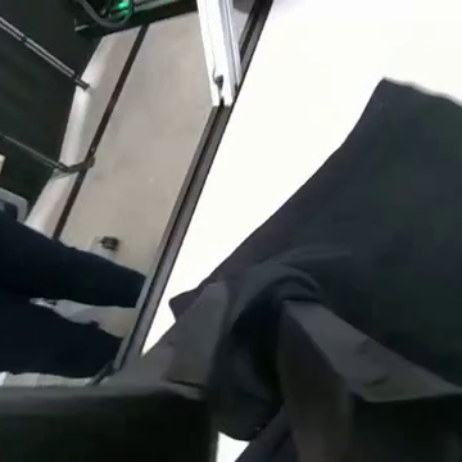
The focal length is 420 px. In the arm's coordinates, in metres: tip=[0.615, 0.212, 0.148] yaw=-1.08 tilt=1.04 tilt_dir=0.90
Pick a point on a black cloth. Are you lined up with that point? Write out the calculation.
Black cloth: pixel (457, 212)
Spot straight below the gripper: (250, 303)
Offset right in the image ≈ 0.055 m
Offset up in the image ≈ 0.071 m
Image right, in the arm's axes = (cos(yaw), sin(yaw)) = (cos(-1.08), sin(-1.08)) = (0.471, -0.882)
Image up, in the arm's axes = (-sin(yaw), cos(yaw)) = (0.882, 0.471)
Move = offset right × image right + offset up × image up = 0.055 × (0.471, -0.882) + 0.071 × (0.882, 0.471) = (0.089, -0.015) m
Goal = tip + move = (0.615, 0.212) + (0.089, -0.015) = (0.704, 0.197) m
Distance to move = √(0.089² + (-0.015)²) = 0.090 m
Lined up (within 0.02 m)? 0.090 ≥ 0.02, so no
